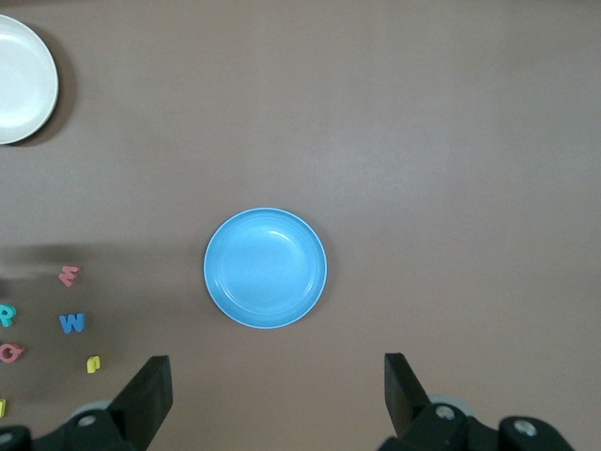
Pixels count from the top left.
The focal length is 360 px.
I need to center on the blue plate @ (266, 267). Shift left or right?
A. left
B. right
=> A
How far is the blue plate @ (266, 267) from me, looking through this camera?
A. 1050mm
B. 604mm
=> B
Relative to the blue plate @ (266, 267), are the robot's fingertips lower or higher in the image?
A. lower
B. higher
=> A
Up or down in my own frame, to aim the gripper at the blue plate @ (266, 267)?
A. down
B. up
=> A
